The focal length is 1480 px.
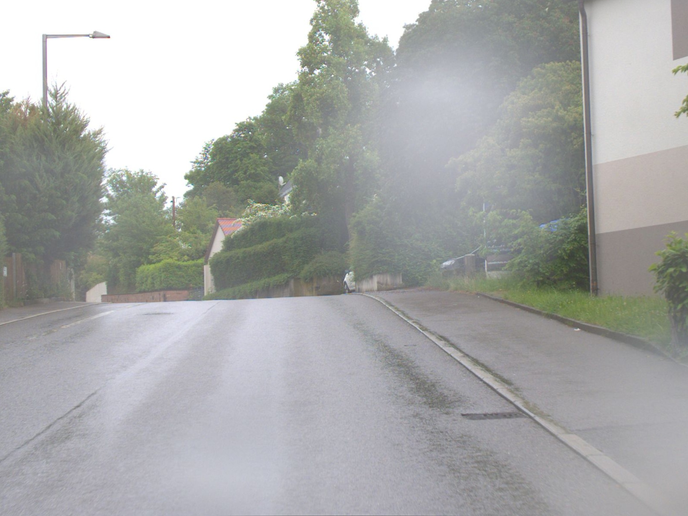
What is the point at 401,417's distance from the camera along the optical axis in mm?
12335

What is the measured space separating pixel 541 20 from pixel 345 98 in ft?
110

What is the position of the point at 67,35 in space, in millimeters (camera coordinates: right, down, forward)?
(-8361, -6676, 44622)

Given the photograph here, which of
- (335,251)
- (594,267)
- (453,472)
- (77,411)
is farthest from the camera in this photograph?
(335,251)

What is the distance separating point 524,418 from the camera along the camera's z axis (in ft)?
41.0

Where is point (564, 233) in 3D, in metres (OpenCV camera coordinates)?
(4.44, -0.50, 29.82)

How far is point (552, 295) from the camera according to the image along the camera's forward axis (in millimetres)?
28820

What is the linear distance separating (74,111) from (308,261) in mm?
34842

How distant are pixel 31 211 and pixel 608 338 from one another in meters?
23.0

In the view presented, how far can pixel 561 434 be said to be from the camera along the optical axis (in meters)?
11.2

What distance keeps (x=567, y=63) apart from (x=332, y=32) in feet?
120

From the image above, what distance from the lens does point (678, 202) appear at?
83.4 feet

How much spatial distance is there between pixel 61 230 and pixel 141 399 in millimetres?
26138

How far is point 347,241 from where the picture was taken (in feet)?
248

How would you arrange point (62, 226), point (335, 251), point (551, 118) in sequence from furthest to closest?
point (335, 251), point (62, 226), point (551, 118)

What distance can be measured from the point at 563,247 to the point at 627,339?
38.1 feet

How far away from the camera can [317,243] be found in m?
74.6

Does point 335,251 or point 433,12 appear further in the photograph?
point 335,251

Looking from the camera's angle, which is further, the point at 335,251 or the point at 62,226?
the point at 335,251

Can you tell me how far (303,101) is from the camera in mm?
76791

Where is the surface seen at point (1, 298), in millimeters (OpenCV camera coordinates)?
(-7716, 916, 33269)

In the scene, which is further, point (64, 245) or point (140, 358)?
point (64, 245)

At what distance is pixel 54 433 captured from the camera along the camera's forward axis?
1176cm
